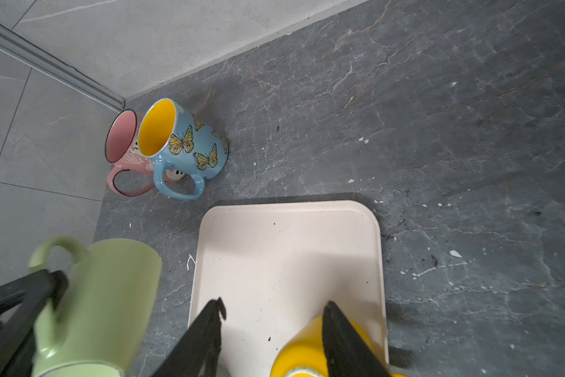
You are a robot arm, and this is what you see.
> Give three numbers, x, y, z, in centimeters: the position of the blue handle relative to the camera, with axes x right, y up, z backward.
(-15.3, 2.8, -30.3)
